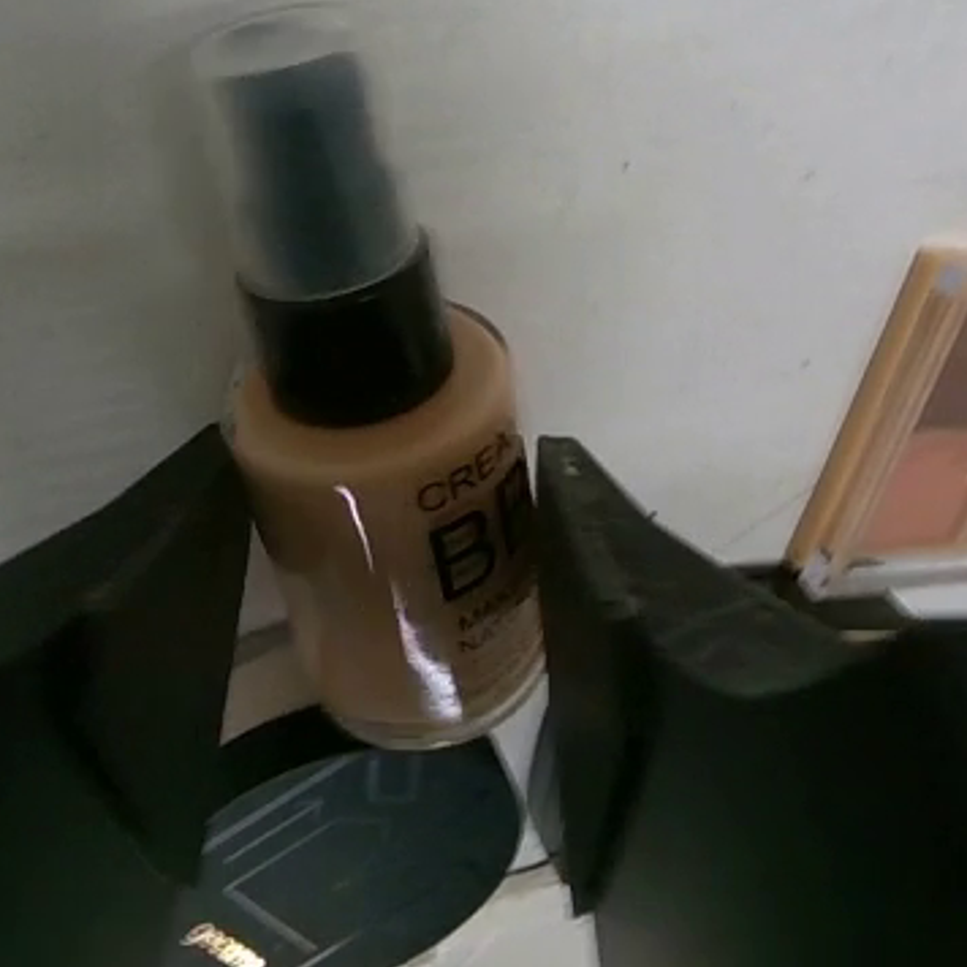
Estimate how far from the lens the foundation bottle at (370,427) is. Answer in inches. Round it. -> Around 5in
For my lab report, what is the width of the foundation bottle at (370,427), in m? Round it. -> Around 0.03m
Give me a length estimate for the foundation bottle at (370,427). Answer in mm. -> Around 93mm
